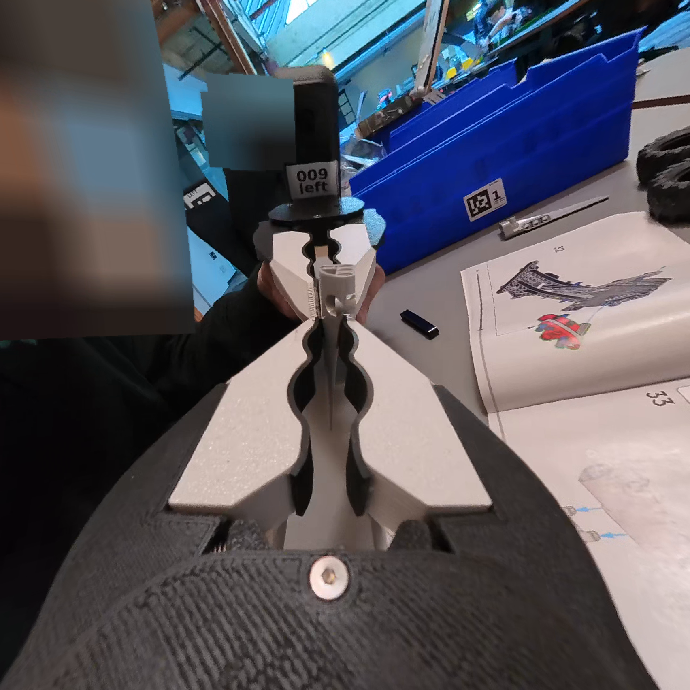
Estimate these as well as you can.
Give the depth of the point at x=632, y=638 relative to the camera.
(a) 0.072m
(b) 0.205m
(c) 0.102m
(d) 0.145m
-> c
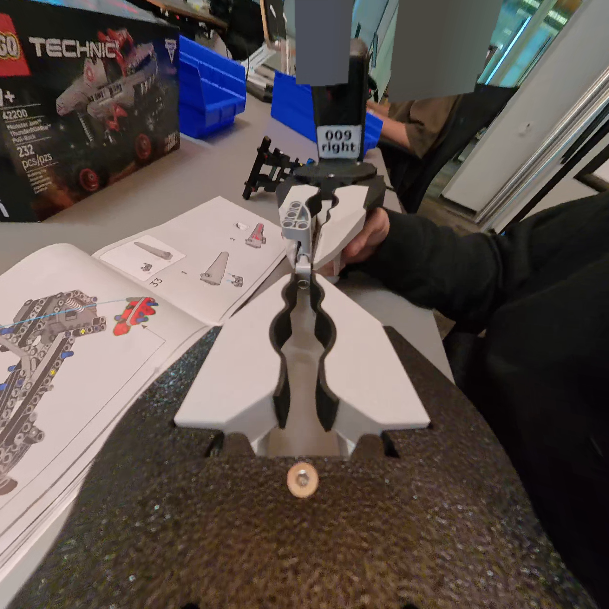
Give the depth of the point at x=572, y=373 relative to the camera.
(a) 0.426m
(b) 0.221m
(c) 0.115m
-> b
